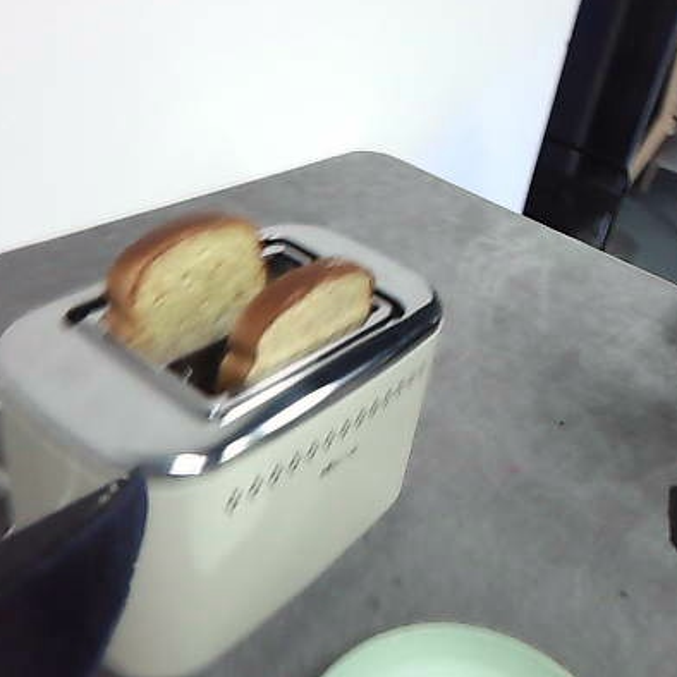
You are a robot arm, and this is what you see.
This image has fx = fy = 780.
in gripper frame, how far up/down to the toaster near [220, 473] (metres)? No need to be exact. The gripper should go 0.12 m down.
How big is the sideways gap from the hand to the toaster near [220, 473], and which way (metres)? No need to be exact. Should be 0.09 m left.
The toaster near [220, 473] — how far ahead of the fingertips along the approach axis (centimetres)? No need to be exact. Approx. 20 cm.
